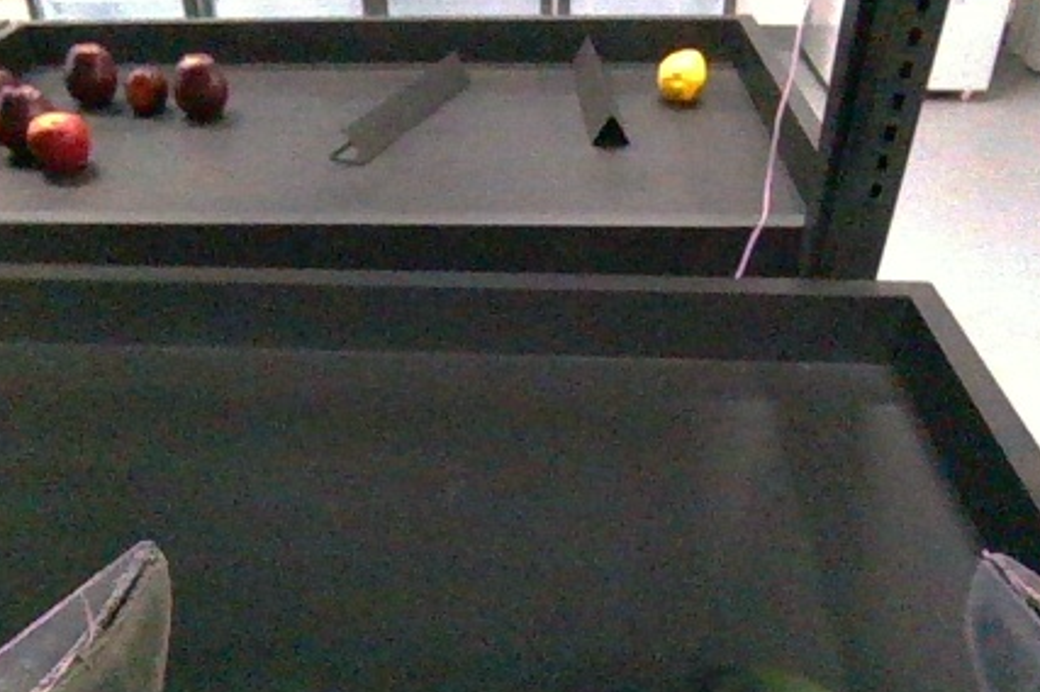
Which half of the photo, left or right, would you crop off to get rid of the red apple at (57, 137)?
left
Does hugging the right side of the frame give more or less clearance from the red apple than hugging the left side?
more
